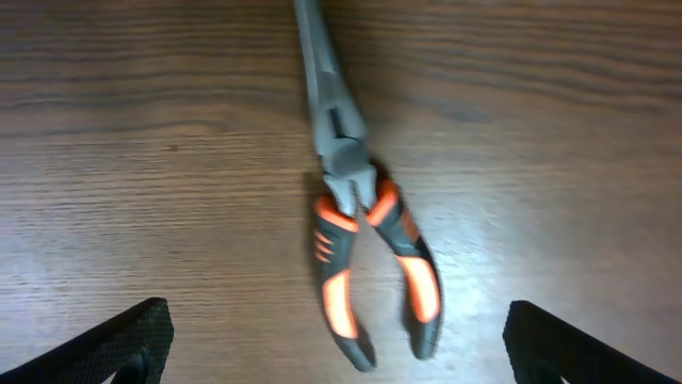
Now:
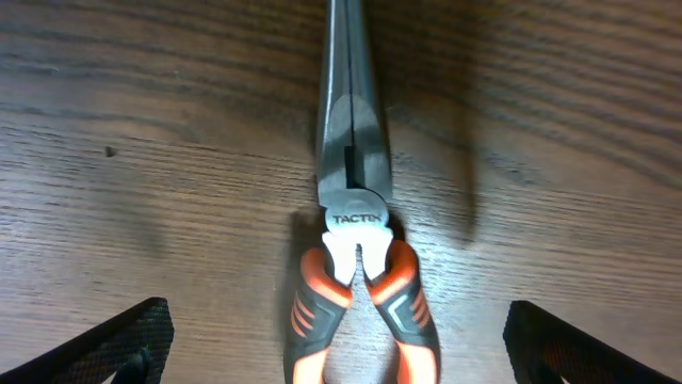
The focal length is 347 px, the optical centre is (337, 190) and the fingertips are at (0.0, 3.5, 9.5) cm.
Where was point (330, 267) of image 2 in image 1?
[336, 202]
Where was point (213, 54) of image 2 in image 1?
[234, 69]
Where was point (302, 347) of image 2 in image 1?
[328, 270]
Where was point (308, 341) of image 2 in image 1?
[332, 265]
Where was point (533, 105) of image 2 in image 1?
[456, 61]
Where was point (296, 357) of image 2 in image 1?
[325, 279]
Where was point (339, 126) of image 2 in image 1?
[321, 94]
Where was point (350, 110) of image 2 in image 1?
[326, 82]
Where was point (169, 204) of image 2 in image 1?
[218, 180]
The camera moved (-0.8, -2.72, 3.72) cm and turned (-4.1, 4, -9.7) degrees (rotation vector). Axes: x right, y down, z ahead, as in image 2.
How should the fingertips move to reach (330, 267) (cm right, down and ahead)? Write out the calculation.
In image 1: (336, 202)
Lens distortion: small
With the camera's turn undone = (336, 202) rotated by (4.1, -4, 9.7) degrees = (312, 175)
Disparity in y = 175 - 267 = -92 px
Pixels from centre = 175 - 190 = -15 px
Depth = (focal length * move down - pixels from centre * move ahead) / disparity = (347 * (-2.72) - (-15) * 3.72) / (-92) = (-943.84 - (-55.8)) / (-92) = -888.04 / (-92) = 9.7 cm
Right of the camera = (x - centre x) * depth / focal length = (330 - 337) * 9.7 / 347 = -0.2 cm
Down from the camera = (y - centre y) * depth / focal length = (267 - 190) * 9.7 / 347 = 2.2 cm
From the fingertips = (right, down, depth) - fingertips = (-0.2, 2.2, 9.7) - (0.0, 3.5, 9.5) = (-0.2, -1.3, 0.2) cm
If I closed now, would that point be between the fingertips? maybe
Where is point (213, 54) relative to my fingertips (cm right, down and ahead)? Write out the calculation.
In image 1: (234, 69)
Lens distortion: small
With the camera's turn undone = (234, 69) rotated by (4.1, -4, 9.7) degrees = (229, 19)
Disparity in y = 19 - 54 = -35 px
Pixels from centre = 19 - 190 = -171 px
Depth = (focal length * move down - pixels from centre * move ahead) / disparity = (347 * (-2.72) - (-171) * 3.72) / (-35) = (-943.84 - (-636.12)) / (-35) = -307.72 / (-35) = 8.8 cm
Right of the camera = (x - centre x) * depth / focal length = (213 - 337) * 8.8 / 347 = -3.1 cm
Down from the camera = (y - centre y) * depth / focal length = (54 - 190) * 8.8 / 347 = -3.4 cm
From the fingertips = (right, down, depth) - fingertips = (-3.1, -3.4, 8.8) - (0.0, 3.5, 9.5) = (-3.1, -6.9, -0.7) cm
If I closed now, would that point be between the fingertips? no
